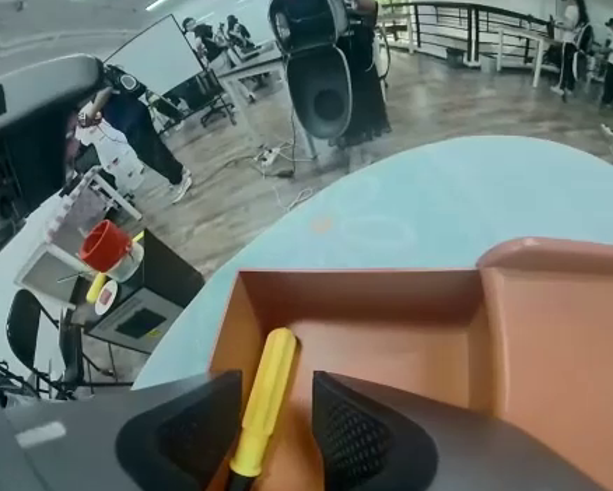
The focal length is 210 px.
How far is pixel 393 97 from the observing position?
1.930m

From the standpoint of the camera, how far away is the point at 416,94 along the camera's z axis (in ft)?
6.164

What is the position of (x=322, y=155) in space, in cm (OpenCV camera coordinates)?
(12.5, -65.9, 153.2)

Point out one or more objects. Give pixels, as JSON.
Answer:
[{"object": "yellow-handled screwdriver", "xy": [263, 396]}, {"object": "orange box", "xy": [574, 354]}]

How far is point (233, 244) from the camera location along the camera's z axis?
1.254 m

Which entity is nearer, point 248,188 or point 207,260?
point 207,260

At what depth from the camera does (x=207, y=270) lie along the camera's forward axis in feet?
3.911

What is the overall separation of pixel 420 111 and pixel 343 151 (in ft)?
3.034

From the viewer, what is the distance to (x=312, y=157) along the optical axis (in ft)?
5.010

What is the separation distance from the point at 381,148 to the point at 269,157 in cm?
85.3

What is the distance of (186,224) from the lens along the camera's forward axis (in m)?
1.526

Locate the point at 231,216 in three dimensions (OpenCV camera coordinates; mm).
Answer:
(-512, -211, 1410)

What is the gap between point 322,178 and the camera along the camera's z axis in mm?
1385

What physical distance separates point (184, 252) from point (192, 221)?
0.973 ft

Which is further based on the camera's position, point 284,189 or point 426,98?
point 426,98

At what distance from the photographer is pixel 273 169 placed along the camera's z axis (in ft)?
5.219

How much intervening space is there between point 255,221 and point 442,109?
1900 mm

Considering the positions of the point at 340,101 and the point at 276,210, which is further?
the point at 276,210
